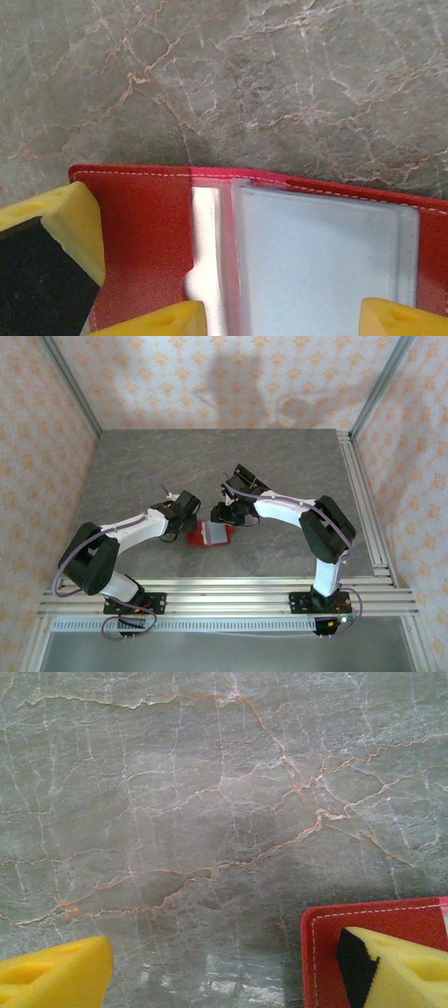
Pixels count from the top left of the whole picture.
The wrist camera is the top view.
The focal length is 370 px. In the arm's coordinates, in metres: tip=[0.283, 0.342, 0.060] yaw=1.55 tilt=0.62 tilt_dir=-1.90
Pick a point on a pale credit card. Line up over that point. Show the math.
Pale credit card: at (312, 284)
Where the gripper would land: (333, 266)
Gap right in the picture ~ -0.007 m
Gap up in the picture ~ -0.008 m
Picture right, in the arm's axes = (cos(yaw), sin(yaw)) = (cos(1.55), sin(1.55)) = (0.021, 1.000)
Picture up, in the arm's axes = (-sin(yaw), cos(yaw)) = (-1.000, 0.021)
Move = gap right * picture right + gap up * picture up = -0.007 * (0.021, 1.000) + (-0.008) * (-1.000, 0.021) = (0.008, -0.007) m
New position = tip + move = (0.283, 0.342) + (0.008, -0.007) = (0.291, 0.335) m
Length of the move = sqrt(0.008**2 + (-0.007)**2) = 0.011 m
Already lined up (within 0.02 m)? 0.011 < 0.02, so yes
